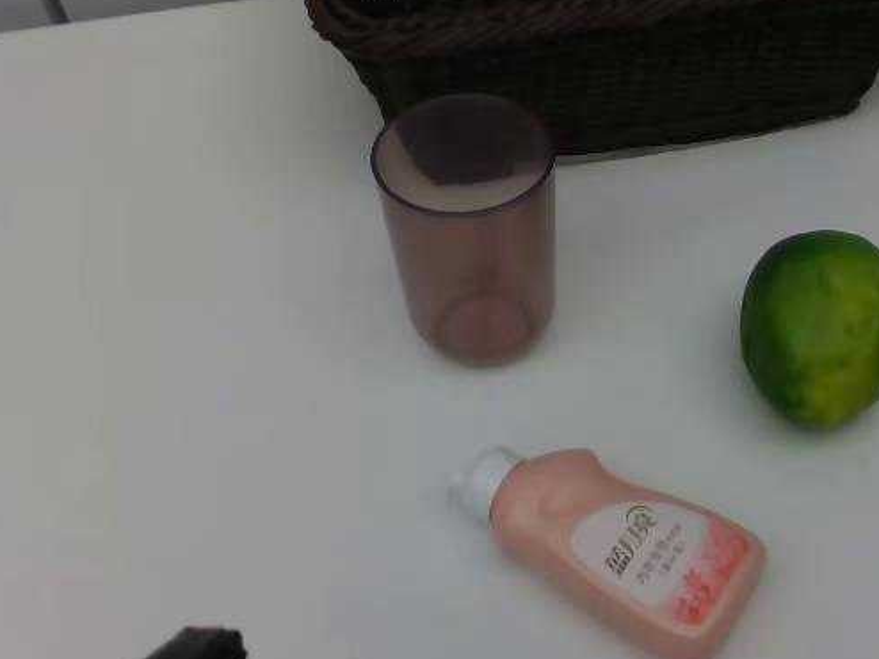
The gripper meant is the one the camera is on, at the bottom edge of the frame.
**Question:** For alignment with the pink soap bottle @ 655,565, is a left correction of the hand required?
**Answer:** No

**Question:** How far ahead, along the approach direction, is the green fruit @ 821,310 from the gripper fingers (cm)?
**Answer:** About 28.6 centimetres

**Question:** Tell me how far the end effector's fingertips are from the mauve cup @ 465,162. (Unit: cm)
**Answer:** About 33.6 centimetres

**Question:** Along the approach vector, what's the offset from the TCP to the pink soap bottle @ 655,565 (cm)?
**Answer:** About 21.8 centimetres

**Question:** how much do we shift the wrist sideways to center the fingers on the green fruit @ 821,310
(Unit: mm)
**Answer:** Right 94 millimetres

